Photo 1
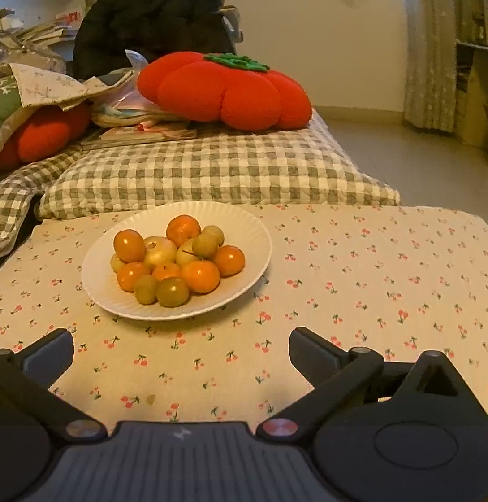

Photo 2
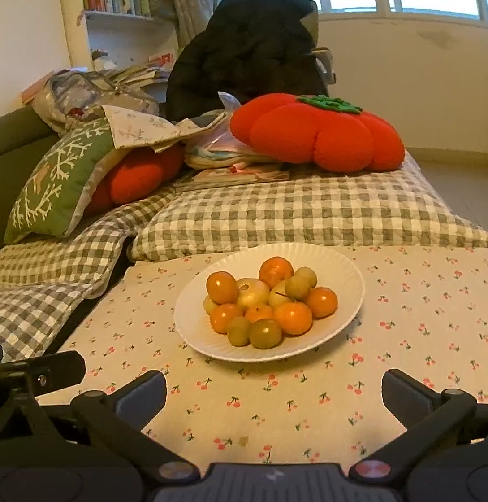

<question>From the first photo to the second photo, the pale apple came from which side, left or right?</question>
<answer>left</answer>
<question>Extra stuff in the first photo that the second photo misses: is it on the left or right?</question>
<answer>right</answer>
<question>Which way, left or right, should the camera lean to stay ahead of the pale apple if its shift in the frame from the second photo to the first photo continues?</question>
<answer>left</answer>
